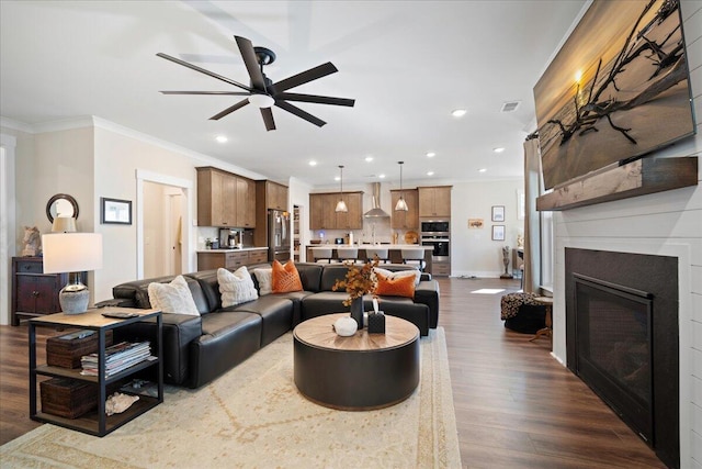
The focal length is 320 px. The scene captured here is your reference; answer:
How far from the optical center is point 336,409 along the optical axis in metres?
2.24

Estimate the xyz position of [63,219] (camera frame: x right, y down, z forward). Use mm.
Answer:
(-3693, -197, 4086)

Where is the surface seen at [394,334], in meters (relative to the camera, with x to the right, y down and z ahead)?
(0.35, 0.81, 2.57)

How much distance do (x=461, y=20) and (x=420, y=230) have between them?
7.07 meters

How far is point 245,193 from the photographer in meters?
7.21

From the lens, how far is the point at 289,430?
6.57 feet

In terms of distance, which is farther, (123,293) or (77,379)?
(123,293)

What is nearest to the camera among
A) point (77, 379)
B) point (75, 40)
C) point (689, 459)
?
point (689, 459)

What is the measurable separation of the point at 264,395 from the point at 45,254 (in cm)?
184

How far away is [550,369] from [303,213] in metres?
7.82

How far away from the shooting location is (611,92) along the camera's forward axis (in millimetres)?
1883

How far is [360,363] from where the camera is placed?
2.21 m

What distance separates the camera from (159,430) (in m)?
2.02

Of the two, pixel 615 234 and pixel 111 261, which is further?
pixel 111 261

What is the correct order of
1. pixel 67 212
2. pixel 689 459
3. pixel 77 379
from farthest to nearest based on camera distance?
pixel 67 212
pixel 77 379
pixel 689 459

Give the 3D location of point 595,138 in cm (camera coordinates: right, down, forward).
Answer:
(161, -63, 210)

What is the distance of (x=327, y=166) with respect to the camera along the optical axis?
7.43 metres

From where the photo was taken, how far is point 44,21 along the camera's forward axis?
2.38 m

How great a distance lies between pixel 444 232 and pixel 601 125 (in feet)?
23.4

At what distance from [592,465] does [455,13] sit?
290 centimetres

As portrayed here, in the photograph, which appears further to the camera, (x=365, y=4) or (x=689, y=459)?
(x=365, y=4)

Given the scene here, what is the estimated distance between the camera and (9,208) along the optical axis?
4438 millimetres

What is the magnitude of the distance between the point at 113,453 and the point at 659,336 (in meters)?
3.12
